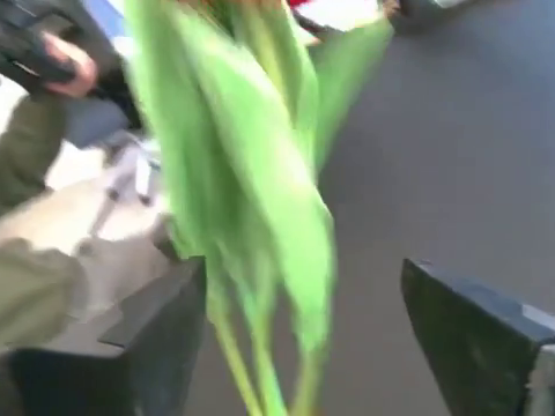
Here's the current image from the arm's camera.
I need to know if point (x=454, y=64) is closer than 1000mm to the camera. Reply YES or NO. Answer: YES
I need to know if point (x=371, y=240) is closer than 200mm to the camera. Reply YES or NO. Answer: NO
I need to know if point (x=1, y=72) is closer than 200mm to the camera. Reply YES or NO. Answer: NO
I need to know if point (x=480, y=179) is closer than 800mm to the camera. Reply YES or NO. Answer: YES
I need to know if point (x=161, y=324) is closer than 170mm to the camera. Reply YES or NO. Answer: YES
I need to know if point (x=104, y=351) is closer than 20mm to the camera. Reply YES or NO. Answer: NO
